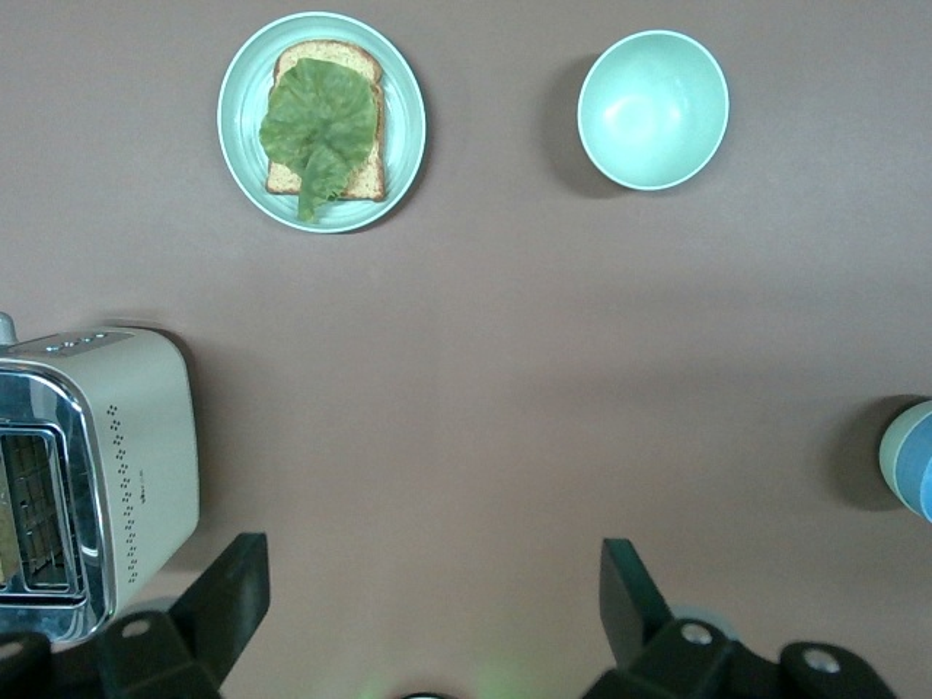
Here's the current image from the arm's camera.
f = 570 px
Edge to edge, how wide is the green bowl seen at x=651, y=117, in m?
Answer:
0.135 metres, roughly.
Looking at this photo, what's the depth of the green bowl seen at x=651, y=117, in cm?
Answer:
54.5 centimetres from the camera.
